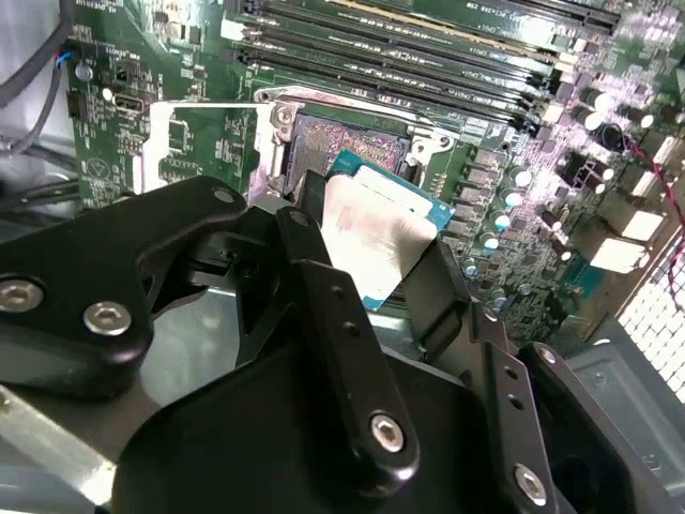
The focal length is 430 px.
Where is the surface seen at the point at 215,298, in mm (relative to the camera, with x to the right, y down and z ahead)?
(-78, 28, 264)

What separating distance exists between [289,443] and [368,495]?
14 millimetres

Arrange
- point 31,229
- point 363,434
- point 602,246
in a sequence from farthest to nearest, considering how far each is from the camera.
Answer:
point 31,229
point 602,246
point 363,434

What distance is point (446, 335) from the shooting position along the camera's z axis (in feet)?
0.409

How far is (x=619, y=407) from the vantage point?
0.200m

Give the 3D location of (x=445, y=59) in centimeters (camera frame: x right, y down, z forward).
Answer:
(4.9, -9.1, 19.8)

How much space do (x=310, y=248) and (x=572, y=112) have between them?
178 mm

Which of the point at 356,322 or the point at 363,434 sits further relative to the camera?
the point at 356,322

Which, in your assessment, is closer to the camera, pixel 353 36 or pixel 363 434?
pixel 363 434

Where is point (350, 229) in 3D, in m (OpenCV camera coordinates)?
(0.003, -0.009, 0.153)

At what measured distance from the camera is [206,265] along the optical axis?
0.106 m

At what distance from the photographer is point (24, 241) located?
6.8cm

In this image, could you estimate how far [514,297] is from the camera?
0.898ft

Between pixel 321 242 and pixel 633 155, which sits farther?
pixel 633 155

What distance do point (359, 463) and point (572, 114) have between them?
21.4 centimetres

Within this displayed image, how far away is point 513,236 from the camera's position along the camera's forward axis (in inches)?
9.82

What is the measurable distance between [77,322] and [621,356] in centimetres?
24.9

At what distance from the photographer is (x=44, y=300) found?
0.199 ft

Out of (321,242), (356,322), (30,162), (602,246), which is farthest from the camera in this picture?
(30,162)

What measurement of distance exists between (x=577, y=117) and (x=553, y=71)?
0.030 m

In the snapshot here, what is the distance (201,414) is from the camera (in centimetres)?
6.1

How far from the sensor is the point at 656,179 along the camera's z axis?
213 millimetres

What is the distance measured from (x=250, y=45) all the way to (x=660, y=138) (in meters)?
0.203
